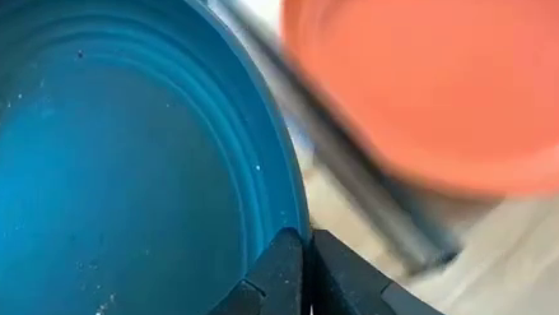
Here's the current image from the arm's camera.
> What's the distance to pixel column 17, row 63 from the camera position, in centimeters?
14.9
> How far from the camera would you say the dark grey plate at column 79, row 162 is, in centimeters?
14.2
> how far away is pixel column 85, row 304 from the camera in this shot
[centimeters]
13.5
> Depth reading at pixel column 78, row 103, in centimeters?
14.5
